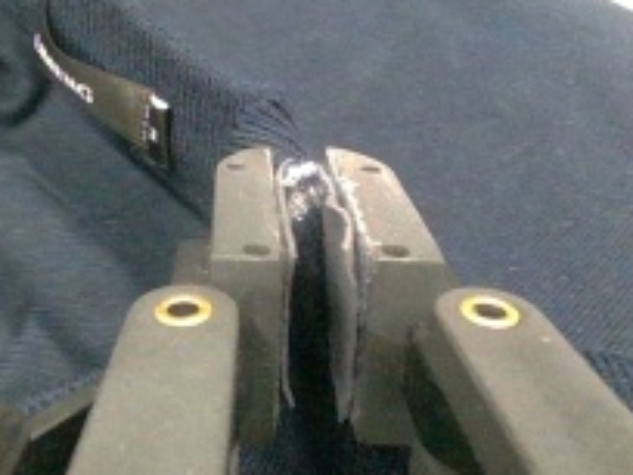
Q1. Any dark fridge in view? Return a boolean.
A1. false

